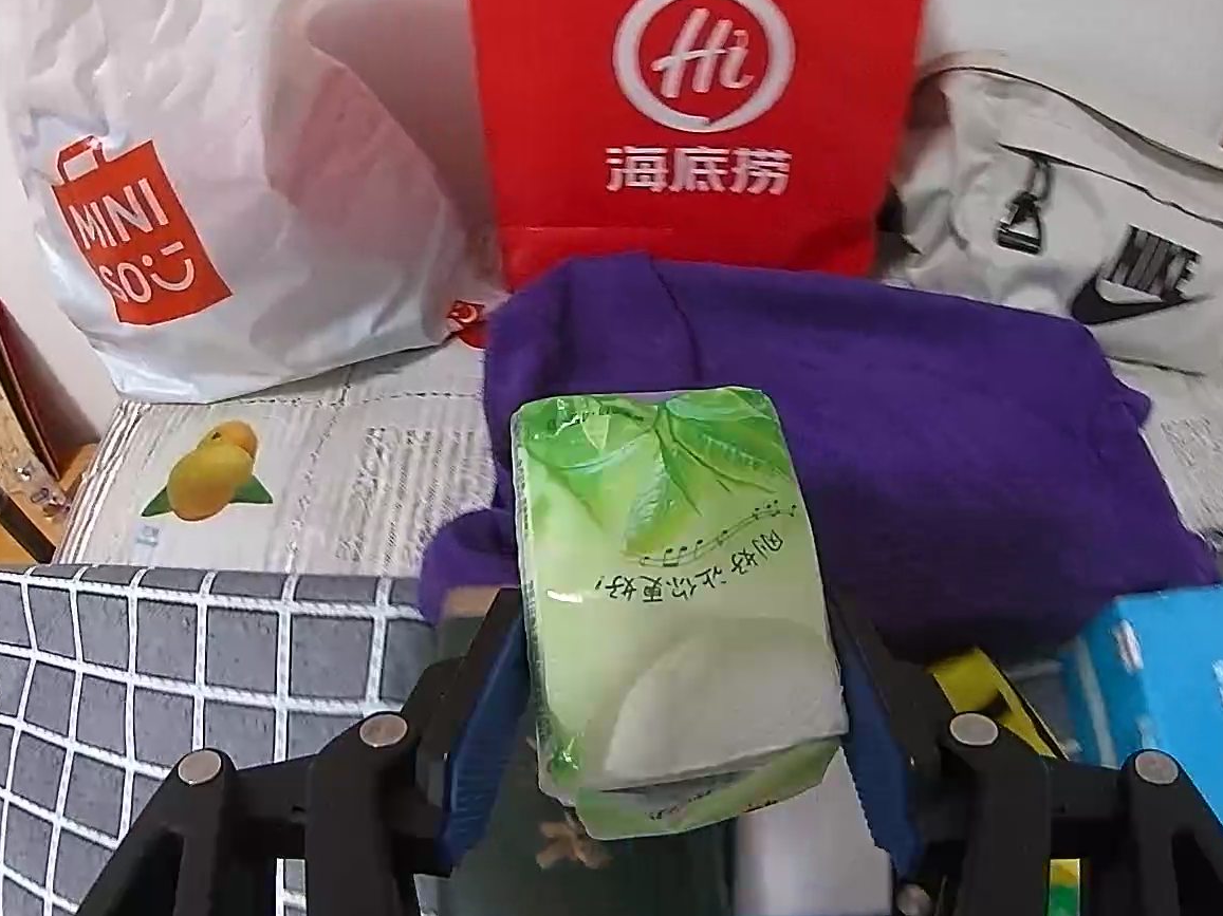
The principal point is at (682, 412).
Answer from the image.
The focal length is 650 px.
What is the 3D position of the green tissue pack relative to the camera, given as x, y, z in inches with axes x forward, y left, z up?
3.9, 0.0, -1.4

